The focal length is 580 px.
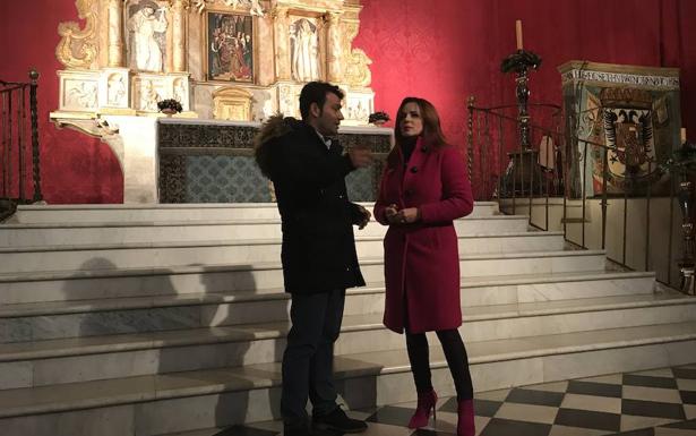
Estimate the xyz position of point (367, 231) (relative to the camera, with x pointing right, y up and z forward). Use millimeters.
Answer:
(136, -96, 4062)

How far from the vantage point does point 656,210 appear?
598 cm

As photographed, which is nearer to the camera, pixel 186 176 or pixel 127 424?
pixel 127 424

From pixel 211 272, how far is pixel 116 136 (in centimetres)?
343

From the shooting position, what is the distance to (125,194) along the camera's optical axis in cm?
563

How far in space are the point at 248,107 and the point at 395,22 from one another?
2841mm

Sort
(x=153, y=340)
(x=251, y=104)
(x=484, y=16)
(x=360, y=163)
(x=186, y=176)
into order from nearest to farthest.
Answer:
1. (x=360, y=163)
2. (x=153, y=340)
3. (x=186, y=176)
4. (x=251, y=104)
5. (x=484, y=16)

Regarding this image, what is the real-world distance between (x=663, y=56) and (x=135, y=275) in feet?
27.0

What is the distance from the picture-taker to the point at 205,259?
3.42 meters

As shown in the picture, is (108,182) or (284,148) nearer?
(284,148)

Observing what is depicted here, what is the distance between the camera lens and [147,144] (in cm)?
568

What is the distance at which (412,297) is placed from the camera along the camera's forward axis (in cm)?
214

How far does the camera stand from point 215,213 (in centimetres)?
420

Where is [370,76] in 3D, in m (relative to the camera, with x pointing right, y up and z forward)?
(0.30, 1.85, 7.52)

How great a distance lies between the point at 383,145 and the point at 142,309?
3821mm

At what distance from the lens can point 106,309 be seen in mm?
2668

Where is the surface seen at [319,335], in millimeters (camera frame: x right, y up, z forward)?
(-102, -423, 2074)

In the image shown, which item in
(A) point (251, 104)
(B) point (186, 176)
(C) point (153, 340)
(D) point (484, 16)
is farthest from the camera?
(D) point (484, 16)

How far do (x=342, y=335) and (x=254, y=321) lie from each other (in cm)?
46

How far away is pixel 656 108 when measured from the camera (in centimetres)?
751

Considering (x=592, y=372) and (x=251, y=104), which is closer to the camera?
(x=592, y=372)

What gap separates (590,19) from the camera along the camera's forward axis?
8680 millimetres

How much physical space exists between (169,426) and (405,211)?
125 cm
